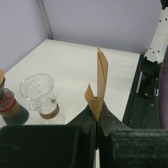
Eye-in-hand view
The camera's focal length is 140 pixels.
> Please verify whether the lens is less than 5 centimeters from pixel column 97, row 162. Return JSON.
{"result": false}
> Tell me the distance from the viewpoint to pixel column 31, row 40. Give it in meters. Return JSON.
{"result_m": 0.960}
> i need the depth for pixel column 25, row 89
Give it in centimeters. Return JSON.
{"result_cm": 42.4}
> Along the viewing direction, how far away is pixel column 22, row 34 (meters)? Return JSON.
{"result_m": 0.884}
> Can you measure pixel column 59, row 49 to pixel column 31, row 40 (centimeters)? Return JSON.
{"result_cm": 20.2}
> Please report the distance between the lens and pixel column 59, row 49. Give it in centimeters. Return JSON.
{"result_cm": 95.7}
